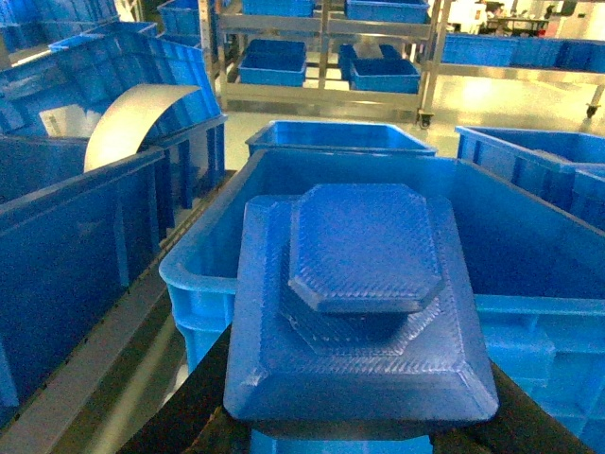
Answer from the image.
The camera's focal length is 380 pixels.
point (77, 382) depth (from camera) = 320 millimeters
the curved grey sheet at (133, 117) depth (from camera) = 514 millimeters
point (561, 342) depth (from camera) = 202 millimeters
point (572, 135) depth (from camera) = 993 millimeters
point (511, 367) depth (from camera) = 194 millimeters
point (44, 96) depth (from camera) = 570 millimeters
